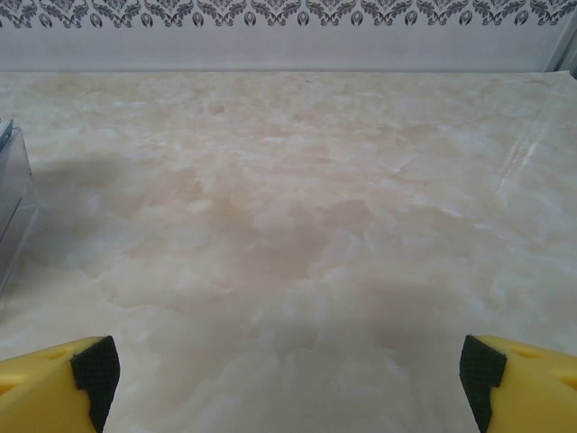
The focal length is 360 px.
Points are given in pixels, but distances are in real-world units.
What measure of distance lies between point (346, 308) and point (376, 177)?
0.383 ft

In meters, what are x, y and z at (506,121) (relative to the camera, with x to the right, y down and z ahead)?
(0.201, -0.092, 0.325)

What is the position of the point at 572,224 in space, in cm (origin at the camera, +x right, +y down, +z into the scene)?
(19.2, 0.3, 23.7)

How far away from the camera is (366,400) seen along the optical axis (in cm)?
16.4

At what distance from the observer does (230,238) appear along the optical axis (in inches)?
9.17

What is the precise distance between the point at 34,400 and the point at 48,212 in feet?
0.752

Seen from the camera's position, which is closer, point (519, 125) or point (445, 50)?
point (519, 125)

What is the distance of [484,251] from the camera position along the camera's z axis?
0.223 m

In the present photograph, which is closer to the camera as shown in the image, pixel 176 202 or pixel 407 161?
pixel 176 202

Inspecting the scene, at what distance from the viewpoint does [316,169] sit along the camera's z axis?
0.920 feet

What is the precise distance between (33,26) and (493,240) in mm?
526

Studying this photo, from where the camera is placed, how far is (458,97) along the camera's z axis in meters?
0.355

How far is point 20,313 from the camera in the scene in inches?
7.79

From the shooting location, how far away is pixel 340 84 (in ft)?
1.236

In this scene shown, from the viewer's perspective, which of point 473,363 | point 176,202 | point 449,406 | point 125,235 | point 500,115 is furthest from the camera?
point 500,115

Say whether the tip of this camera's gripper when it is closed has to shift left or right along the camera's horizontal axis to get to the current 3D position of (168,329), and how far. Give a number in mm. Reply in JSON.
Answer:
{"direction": "left", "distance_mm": 65}

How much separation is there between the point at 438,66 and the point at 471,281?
31.0cm

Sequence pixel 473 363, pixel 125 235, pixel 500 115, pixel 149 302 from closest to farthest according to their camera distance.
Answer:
pixel 473 363 → pixel 149 302 → pixel 125 235 → pixel 500 115

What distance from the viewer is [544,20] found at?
38.8cm

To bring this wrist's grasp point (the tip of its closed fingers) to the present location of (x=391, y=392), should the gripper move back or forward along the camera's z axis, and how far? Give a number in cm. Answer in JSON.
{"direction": "forward", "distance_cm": 7.3}

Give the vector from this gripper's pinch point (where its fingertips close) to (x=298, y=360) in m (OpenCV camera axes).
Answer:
(0.005, 0.035, 0.084)

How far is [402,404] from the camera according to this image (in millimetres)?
163

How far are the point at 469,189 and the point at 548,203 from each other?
5.4 cm

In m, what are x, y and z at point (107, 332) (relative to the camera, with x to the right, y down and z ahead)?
(-0.097, 0.060, 0.189)

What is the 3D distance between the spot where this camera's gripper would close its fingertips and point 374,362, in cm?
10.0

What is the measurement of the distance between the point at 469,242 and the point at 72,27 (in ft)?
1.561

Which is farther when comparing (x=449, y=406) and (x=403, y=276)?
(x=403, y=276)
